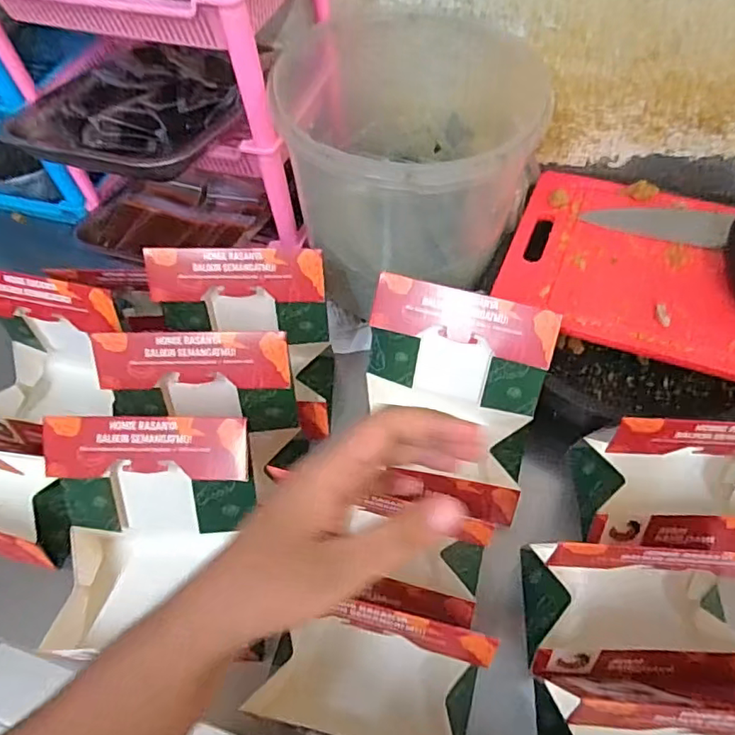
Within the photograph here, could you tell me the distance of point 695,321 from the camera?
0.544m

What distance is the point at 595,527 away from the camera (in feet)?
1.626

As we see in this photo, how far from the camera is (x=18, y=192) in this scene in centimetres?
85.1

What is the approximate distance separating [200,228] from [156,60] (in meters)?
0.187

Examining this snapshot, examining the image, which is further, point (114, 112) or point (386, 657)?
point (114, 112)

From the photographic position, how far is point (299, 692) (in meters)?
0.465

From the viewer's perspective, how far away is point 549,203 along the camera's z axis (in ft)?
2.185

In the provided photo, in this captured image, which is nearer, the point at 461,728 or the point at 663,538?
the point at 461,728

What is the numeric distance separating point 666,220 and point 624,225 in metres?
0.044

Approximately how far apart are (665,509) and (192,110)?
636mm

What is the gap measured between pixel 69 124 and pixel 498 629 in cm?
66.1

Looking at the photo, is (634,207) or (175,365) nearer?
(175,365)

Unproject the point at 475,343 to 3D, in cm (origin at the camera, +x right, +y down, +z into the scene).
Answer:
(10.4, -2.1, 53.1)

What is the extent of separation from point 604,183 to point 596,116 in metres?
0.079

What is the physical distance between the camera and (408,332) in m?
0.545

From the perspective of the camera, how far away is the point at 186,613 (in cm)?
23.4

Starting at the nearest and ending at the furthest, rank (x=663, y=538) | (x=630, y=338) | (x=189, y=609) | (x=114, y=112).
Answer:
(x=189, y=609), (x=663, y=538), (x=630, y=338), (x=114, y=112)

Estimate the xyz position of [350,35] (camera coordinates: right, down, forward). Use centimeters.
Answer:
(-1.6, -36.3, 64.9)

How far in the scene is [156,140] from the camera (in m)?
0.624

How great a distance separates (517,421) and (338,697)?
0.975 ft

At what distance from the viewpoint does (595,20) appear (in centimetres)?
56.1

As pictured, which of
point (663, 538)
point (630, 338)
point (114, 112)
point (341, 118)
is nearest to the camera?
point (663, 538)

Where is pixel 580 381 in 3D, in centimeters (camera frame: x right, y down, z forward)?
(22.0, 1.6, 56.7)
